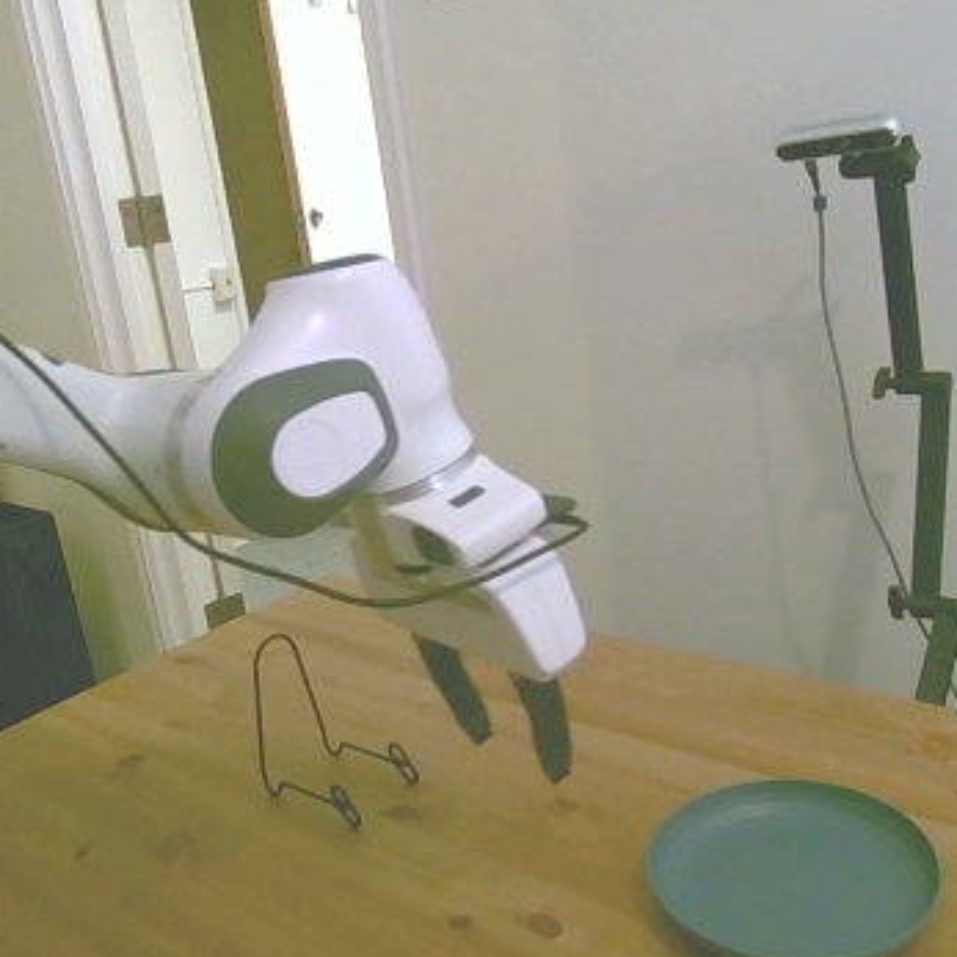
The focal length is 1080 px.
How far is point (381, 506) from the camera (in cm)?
62.4
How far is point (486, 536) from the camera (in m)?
0.59
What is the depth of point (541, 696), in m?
0.66
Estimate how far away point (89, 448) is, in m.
0.60
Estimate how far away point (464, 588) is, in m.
0.64
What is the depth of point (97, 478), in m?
0.61
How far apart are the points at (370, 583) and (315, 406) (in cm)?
22.5
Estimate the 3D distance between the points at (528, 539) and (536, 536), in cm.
0.5
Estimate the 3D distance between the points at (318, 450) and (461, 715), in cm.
27.6
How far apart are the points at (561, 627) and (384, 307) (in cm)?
20.4
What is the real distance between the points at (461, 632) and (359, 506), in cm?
10.5
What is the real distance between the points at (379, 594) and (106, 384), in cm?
23.4
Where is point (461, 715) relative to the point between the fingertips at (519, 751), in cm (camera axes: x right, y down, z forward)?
-3.9, -1.9, 2.0
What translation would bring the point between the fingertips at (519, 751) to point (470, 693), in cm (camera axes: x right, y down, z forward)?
-3.4, -3.4, 2.2
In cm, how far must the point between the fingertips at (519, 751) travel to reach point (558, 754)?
5.3
